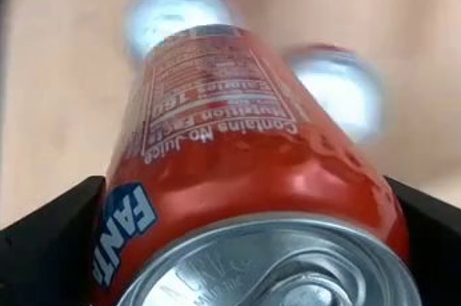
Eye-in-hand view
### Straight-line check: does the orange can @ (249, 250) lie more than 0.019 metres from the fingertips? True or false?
true

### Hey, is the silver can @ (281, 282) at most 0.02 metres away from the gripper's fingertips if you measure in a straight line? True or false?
false

